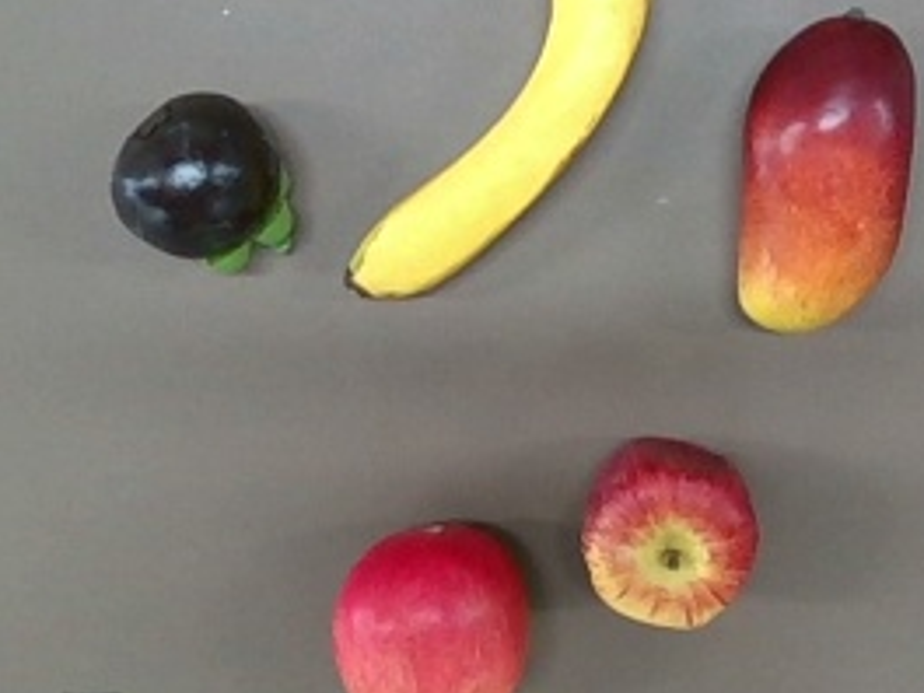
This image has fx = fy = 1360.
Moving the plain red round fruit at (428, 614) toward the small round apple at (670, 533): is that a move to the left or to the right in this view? right
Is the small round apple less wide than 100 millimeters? yes
